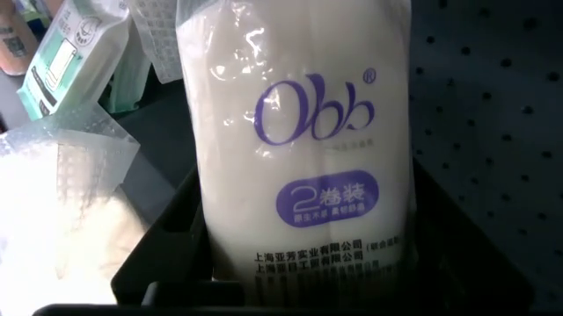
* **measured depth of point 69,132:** 19.1 cm.
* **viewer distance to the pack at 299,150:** 7.3 cm.
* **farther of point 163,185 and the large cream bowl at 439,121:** Not visible.
